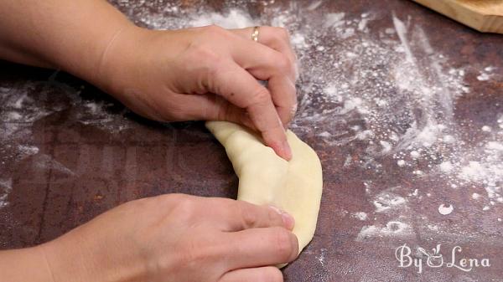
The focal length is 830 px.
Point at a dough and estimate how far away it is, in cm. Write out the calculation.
Position in the image: (275, 175)
Edges: (208, 121), (317, 215)
Span in pixels = sqrt((317 - 208)**2 + (215 - 121)**2) = 144 px
Physical span ~ 12.0 cm
Depth = focal length * physical span / span in pixels = 830 * 12.0 / 144 = 69.2 cm
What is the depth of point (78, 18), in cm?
72.5
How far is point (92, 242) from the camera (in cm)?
59.7
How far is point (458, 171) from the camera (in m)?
0.718
